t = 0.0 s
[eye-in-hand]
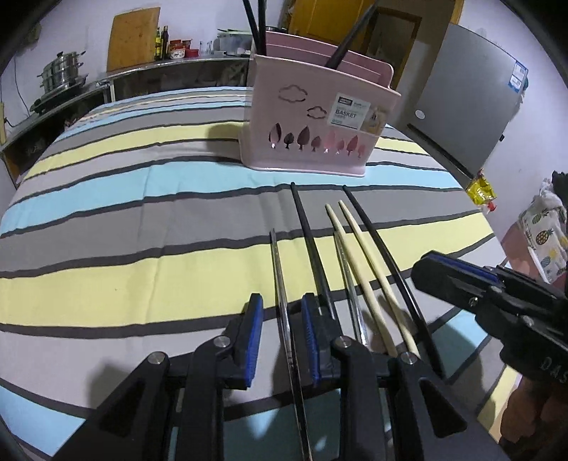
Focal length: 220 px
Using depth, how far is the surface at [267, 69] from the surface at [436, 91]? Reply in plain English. Taking depth into account, the surface at [267, 69] and the surface at [436, 91] are 1188 millimetres apart.
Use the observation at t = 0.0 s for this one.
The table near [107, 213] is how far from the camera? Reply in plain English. Measured from the camera, the table near [107, 213] is 135 millimetres away.
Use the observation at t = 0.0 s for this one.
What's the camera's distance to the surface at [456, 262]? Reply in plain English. From the lens, the surface at [456, 262] is about 90 millimetres away.
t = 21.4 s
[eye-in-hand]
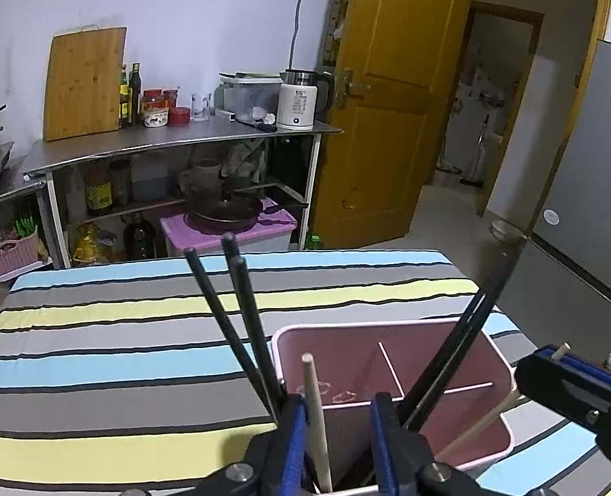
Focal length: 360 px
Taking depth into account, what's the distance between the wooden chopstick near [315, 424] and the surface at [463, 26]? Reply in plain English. The real-world distance between the wooden chopstick near [315, 424] and the surface at [463, 26] is approximately 2181 millimetres.
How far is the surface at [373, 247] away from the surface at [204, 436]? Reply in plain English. The direct distance between the surface at [373, 247] and the surface at [204, 436] works out to 1887 millimetres.
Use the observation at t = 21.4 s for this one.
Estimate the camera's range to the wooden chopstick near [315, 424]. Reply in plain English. The wooden chopstick near [315, 424] sits 117 millimetres from the camera.
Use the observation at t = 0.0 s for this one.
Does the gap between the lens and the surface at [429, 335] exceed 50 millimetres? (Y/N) Y
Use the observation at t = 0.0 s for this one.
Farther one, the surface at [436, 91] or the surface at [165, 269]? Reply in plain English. Ranking the surface at [436, 91] and the surface at [165, 269] by depth, the farther comes out as the surface at [436, 91].
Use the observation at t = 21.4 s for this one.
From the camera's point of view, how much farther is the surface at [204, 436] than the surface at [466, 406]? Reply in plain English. From the camera, the surface at [204, 436] is more distant than the surface at [466, 406] by 62 millimetres.
